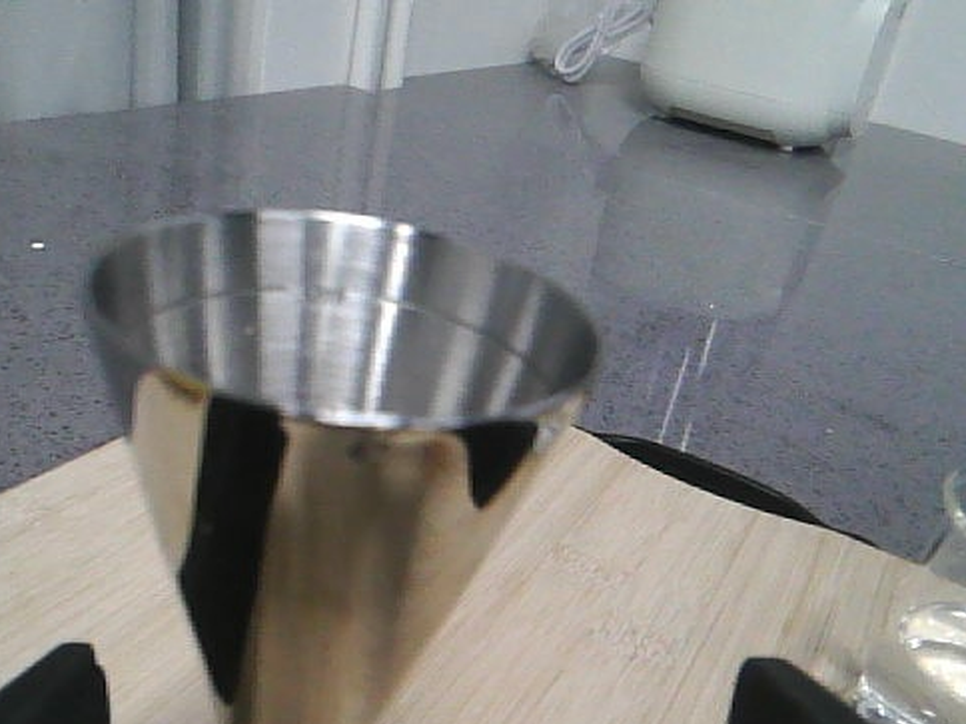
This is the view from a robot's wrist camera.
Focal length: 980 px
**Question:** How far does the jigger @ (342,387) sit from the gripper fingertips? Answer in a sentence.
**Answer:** I'd put it at 4.1 centimetres.

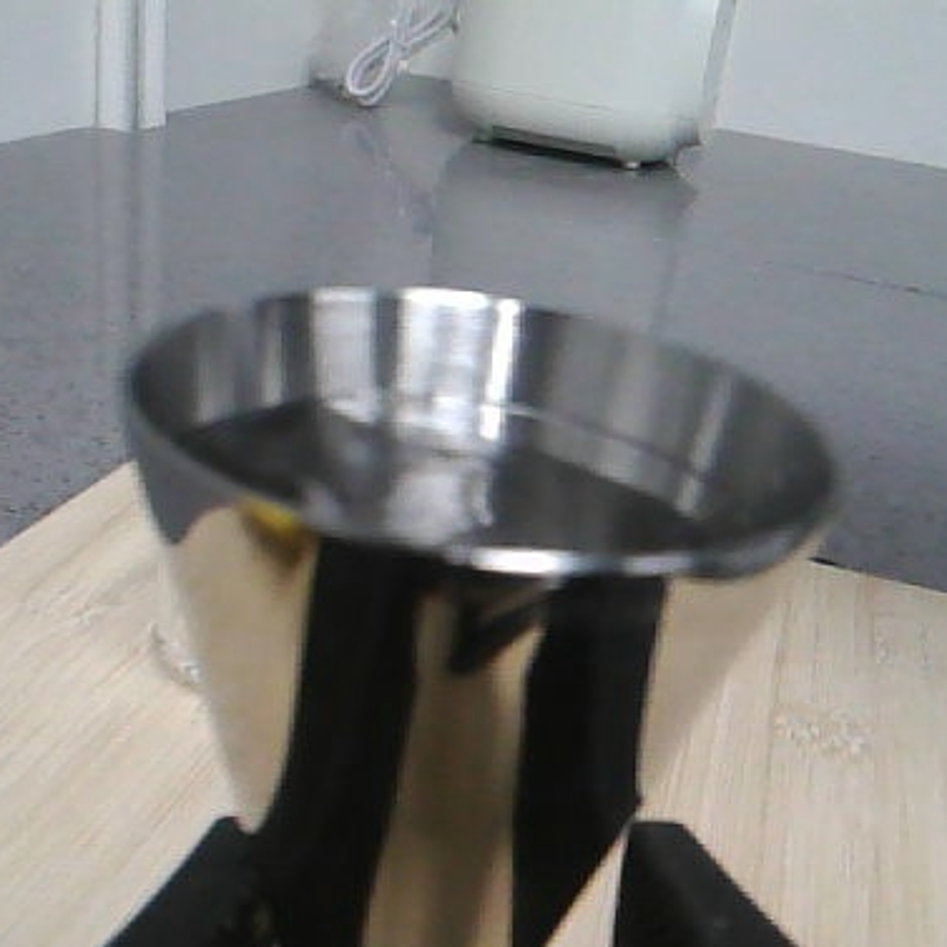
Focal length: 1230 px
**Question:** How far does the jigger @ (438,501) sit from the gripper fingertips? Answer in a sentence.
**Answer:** I'd put it at 4.1 centimetres.

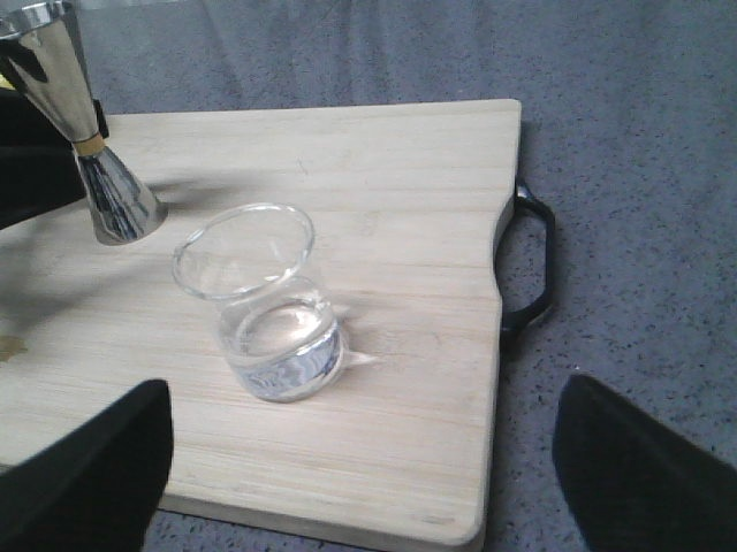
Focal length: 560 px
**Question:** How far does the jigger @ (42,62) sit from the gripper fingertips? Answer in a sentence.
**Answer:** I'd put it at 22.5 centimetres.

